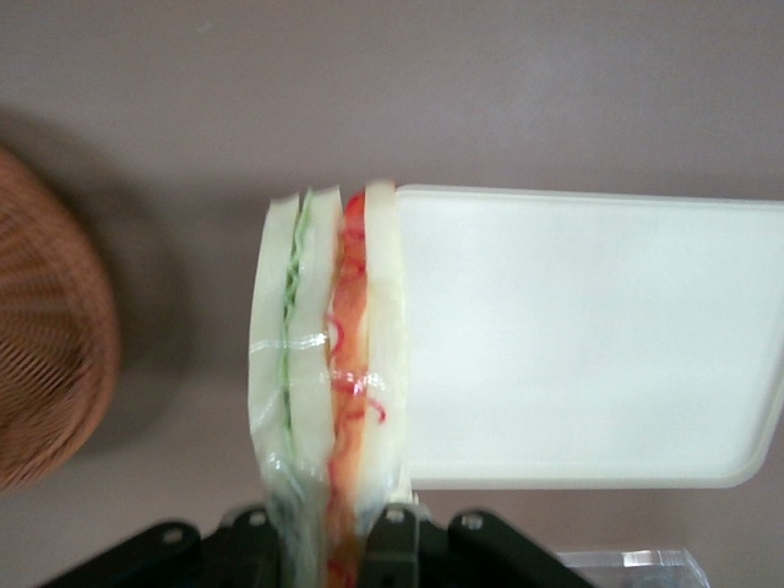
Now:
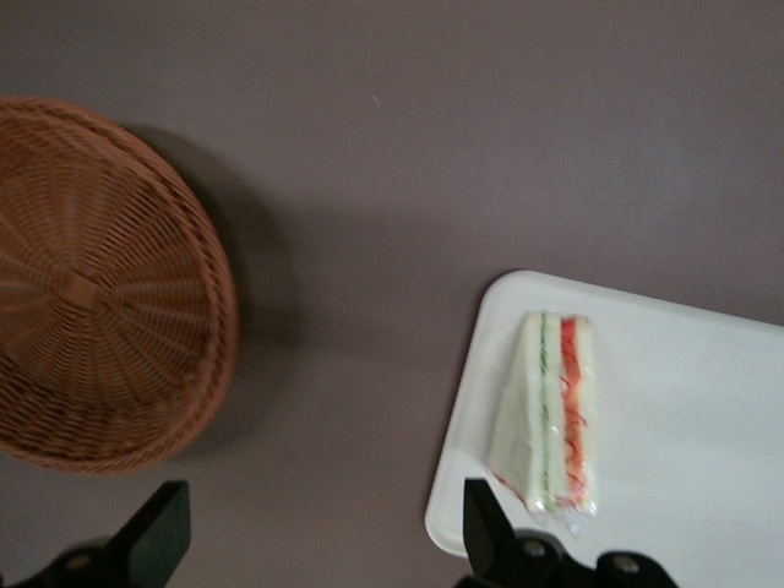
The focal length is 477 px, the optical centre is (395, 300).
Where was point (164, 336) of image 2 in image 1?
[44, 330]
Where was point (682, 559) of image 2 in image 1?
[609, 439]
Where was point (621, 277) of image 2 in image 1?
[503, 180]
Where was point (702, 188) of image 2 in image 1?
[565, 73]
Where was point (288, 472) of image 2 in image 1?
[216, 442]
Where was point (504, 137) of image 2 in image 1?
[355, 51]
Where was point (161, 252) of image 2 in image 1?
[12, 241]
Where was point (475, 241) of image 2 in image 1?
[350, 169]
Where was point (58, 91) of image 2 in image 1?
out of view
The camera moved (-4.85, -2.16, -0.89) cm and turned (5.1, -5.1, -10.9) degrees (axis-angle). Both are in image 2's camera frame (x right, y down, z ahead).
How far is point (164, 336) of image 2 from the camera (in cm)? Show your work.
Same point in image 1: (44, 330)
Lens distortion: small
With the camera's turn undone = (44, 330) rotated by (-5.1, 5.1, 10.9) degrees = (101, 310)
Shift in x = 101 - 164 = -63 px
Pixels from centre = 101 - 395 = -294 px
Depth = (focal length * move right - pixels from centre * move ahead) / shift = (477 * (-4.85) - (-294) * (-0.89)) / (-63) = (-2313.45 - 261.66) / (-63) = -2575.11 / (-63) = 40.9 cm
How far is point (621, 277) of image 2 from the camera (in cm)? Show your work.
Same point in image 1: (503, 180)
Lens distortion: small
With the camera's turn undone = (503, 180) rotated by (-5.1, 5.1, 10.9) degrees = (563, 248)
Shift in x = 563 - 621 = -58 px
Pixels from centre = 563 - 395 = 168 px
Depth = (focal length * move right - pixels from centre * move ahead) / shift = (477 * (-4.85) - 168 * (-0.89)) / (-58) = (-2313.45 - (-149.52)) / (-58) = -2163.93 / (-58) = 37.3 cm
